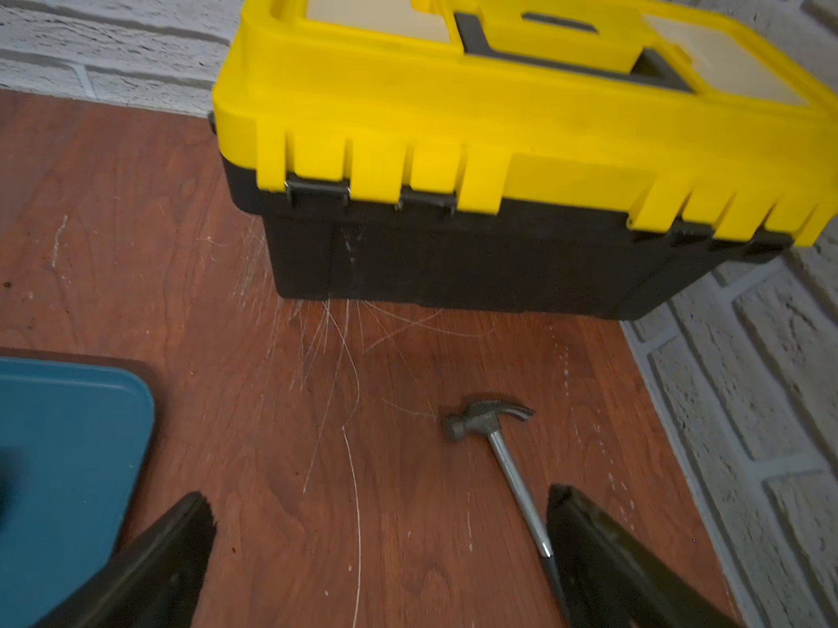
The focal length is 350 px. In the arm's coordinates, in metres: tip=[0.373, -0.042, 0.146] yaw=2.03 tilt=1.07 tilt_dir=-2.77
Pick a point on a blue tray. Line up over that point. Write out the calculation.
Blue tray: at (51, 426)
Spot straight below the gripper: (348, 542)
Error right in the image: about -0.181 m
Error up in the image: about 0.052 m
Image right, in the arm's axes = (cos(yaw), sin(yaw)) = (cos(2.03), sin(2.03)) = (-0.443, 0.896)
Image up, in the arm's axes = (-sin(yaw), cos(yaw)) = (-0.896, -0.443)
Move = error right * image right + error up * image up = -0.181 * (-0.443, 0.896) + 0.052 * (-0.896, -0.443) = (0.034, -0.185) m
Target = tip + move = (0.373, -0.042) + (0.034, -0.185) = (0.407, -0.227) m
Length of the move = sqrt(0.034^2 + (-0.185)^2) = 0.188 m
Lined up already (within 0.02 m)? 0.188 >= 0.02, so no
